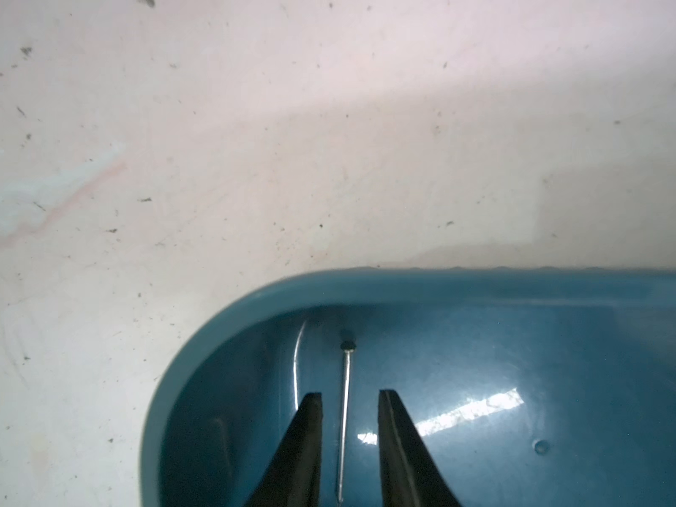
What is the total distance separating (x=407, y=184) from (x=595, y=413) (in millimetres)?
116

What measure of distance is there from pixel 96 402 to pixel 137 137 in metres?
0.12

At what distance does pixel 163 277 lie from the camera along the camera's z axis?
0.14 m

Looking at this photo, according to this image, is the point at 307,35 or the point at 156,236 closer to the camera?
the point at 307,35

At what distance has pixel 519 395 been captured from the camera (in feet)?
0.37

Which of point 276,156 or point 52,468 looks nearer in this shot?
point 276,156

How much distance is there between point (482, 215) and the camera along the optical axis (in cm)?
10.8

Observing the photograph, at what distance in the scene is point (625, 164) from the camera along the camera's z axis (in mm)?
97

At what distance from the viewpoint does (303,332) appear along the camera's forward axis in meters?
0.12

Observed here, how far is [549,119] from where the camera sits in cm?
10.0

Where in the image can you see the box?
(477, 285)

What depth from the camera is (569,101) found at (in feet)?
0.32

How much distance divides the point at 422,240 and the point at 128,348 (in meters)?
0.15

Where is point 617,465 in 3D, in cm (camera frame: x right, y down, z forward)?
(11.6, 8.2, 11.2)

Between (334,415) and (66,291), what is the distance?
5.54 inches

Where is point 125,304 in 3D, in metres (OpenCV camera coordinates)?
(-0.101, 0.023, 0.141)

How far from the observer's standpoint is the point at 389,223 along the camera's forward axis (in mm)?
115
